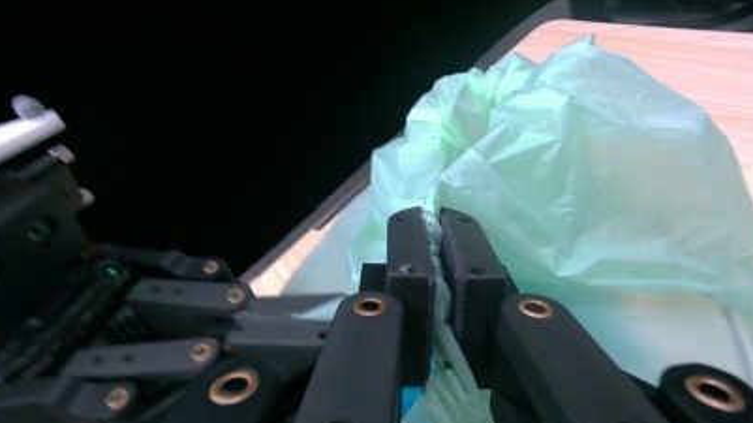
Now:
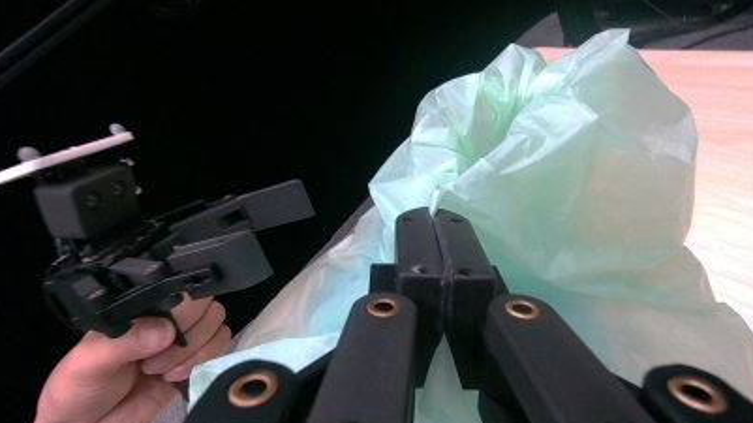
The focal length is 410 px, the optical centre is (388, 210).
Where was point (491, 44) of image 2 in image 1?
[498, 22]
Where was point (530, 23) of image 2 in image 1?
[540, 4]
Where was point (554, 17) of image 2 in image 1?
[564, 1]
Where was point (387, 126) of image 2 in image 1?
[384, 98]
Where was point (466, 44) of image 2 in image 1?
[473, 19]
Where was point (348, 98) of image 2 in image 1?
[346, 64]
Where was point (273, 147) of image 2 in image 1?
[263, 108]
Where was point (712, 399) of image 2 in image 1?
on the gripper
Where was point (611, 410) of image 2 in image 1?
on the gripper
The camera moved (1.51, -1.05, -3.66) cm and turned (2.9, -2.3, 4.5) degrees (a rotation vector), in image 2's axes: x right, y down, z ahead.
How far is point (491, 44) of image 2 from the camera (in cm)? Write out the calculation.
Match in image 1: (498, 22)
Lens distortion: small
Corrected for the turn = (498, 22) rotated by (-2.9, 2.3, -4.5) degrees = (499, 36)
Shift in x = 499 - 491 = 8 px, too small to triangulate
Depth ≈ 130.9 cm
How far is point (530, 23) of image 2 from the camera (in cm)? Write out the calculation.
Match in image 1: (540, 4)
Lens distortion: small
Corrected for the turn = (540, 4) rotated by (-2.9, 2.3, -4.5) degrees = (539, 15)
Shift in x = 539 - 530 = 9 px, too small to triangulate
Depth ≈ 138.8 cm
